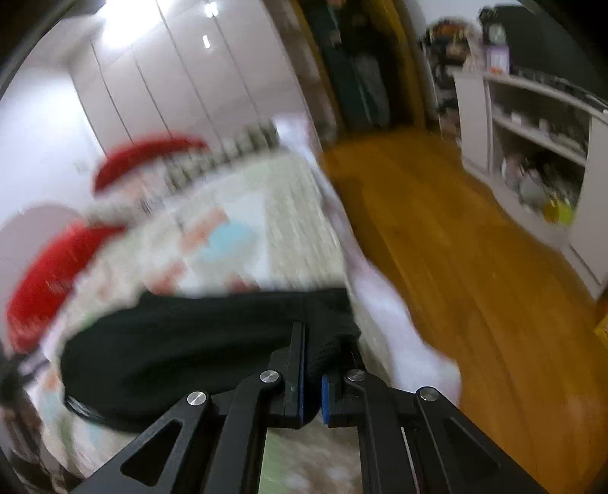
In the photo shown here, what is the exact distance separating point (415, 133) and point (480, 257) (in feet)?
5.84

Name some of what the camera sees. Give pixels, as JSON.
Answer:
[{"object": "pants", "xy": [190, 342]}]

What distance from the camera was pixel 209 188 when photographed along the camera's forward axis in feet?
2.01

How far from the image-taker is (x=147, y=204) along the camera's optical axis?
70.6 centimetres

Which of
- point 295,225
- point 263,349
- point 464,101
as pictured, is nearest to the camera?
point 263,349

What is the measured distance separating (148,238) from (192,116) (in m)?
1.88

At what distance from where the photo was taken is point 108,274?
52.0 cm

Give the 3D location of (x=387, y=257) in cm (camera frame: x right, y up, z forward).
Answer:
(35.3, 5.5, 97.1)

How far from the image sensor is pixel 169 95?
4.786 feet

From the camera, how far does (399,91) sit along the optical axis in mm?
1845

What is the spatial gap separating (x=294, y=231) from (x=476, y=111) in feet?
4.43

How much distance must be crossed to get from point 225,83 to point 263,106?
447mm

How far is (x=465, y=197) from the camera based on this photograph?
1056mm

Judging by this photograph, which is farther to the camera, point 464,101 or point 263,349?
point 464,101

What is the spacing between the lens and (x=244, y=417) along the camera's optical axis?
0.06 m

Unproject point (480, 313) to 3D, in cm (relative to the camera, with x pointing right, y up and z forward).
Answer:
(62.3, -15.6, 65.5)

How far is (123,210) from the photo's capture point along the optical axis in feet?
2.25

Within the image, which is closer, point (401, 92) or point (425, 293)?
point (425, 293)
